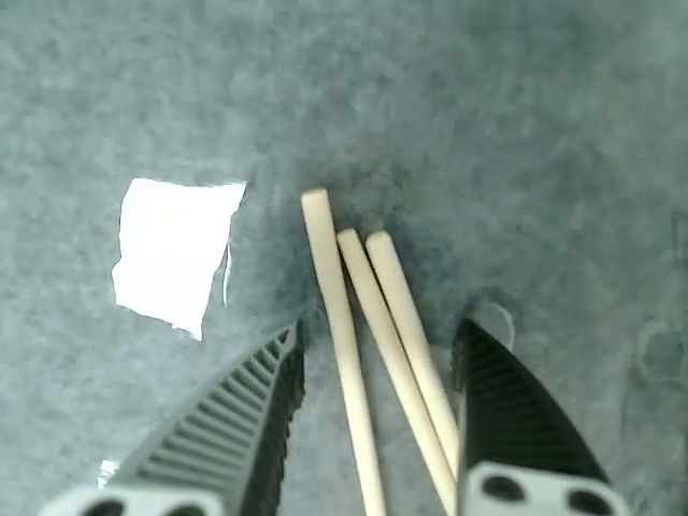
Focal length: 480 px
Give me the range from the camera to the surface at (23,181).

0.105 meters

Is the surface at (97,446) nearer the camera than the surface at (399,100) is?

no

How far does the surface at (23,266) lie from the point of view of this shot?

0.112 meters

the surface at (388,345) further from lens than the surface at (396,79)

yes

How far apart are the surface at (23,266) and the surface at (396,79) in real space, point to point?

0.093 meters

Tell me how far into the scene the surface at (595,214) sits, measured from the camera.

0.110 meters

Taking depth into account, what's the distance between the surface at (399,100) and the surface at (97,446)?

0.118 meters

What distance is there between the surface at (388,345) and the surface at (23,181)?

0.090 meters

